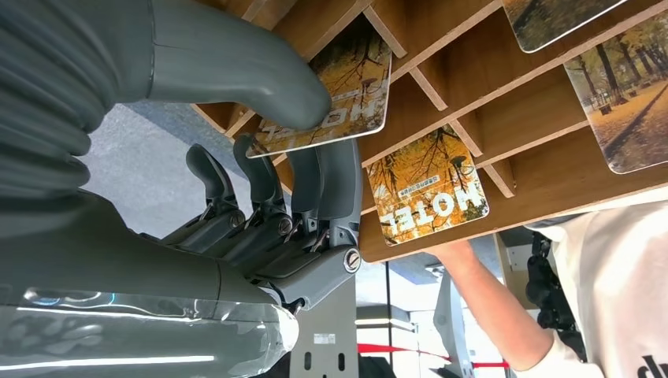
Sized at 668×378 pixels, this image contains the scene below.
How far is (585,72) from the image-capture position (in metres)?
0.09

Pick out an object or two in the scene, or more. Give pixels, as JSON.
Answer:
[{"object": "card", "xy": [343, 87]}]

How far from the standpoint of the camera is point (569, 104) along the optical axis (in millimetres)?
102
